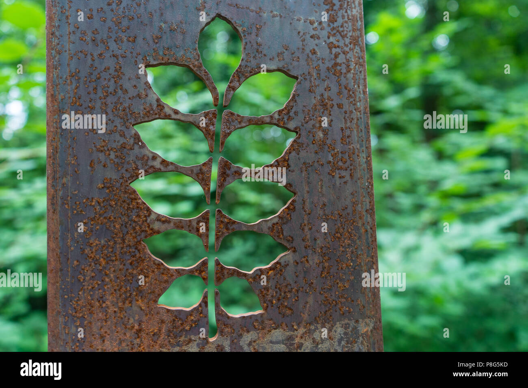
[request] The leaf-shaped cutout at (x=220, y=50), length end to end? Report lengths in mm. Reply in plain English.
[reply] It's about 53 mm long.
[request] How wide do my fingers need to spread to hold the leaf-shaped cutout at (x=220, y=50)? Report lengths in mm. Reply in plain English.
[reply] About 27 mm, judging by the image.
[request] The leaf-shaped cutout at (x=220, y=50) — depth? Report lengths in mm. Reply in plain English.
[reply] Approximately 280 mm.
